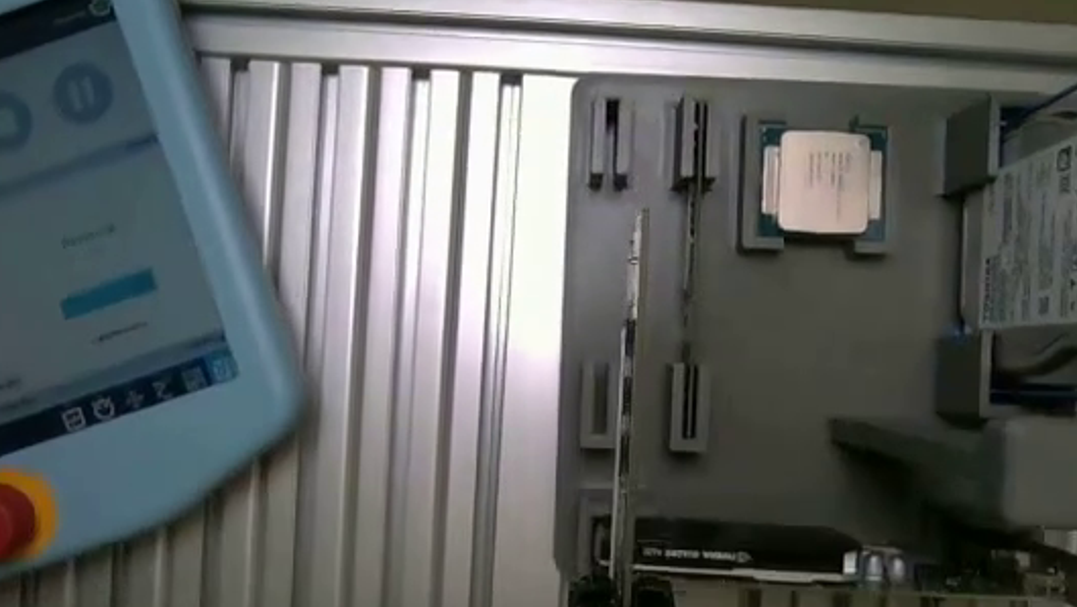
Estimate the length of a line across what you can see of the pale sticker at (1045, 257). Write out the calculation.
Physical span ≈ 6.2 cm
Endpoints: (1045, 149), (1045, 324)
Span in the image = 324 - 149 = 175 px
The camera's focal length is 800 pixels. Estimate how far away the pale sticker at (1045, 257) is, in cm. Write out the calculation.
Distance from the camera = focal length × physical span / span in the image = 800 × 6.2 / 175 = 28.3 cm
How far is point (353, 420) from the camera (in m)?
0.349
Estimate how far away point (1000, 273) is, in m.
0.304
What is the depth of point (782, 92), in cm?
34.2
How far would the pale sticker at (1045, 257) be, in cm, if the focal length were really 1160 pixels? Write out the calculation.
Distance from the camera = focal length × physical span / span in the image = 1160 × 6.2 / 175 = 41.1 cm
